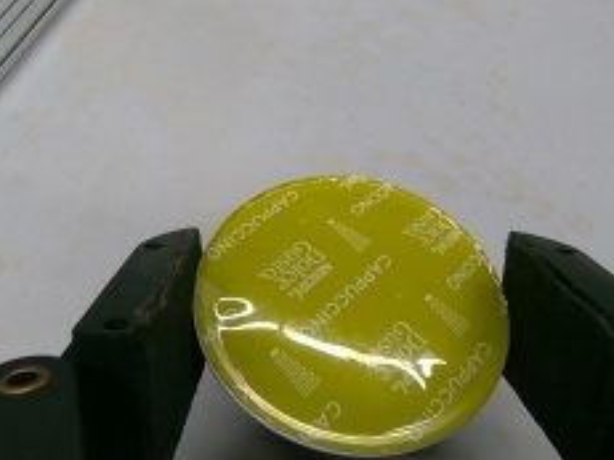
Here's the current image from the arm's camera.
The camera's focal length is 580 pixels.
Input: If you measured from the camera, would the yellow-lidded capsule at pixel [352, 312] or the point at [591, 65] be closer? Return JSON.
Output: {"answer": "yellow-lidded capsule at pixel [352, 312]"}
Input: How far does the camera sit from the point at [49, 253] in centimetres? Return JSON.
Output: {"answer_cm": 13.9}
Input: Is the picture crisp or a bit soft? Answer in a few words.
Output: A bit soft and low-resolution
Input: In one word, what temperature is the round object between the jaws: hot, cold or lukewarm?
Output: Unknown
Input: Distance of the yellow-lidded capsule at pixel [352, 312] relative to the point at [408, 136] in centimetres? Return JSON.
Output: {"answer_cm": 9.8}
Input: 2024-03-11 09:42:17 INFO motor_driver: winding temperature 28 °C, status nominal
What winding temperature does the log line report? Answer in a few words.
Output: 28 °C
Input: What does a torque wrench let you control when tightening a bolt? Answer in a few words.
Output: How much turning force is applied
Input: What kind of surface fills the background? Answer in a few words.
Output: A plain, pale whitish-grey surface
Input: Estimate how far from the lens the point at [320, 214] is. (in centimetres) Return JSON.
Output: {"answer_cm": 9.6}
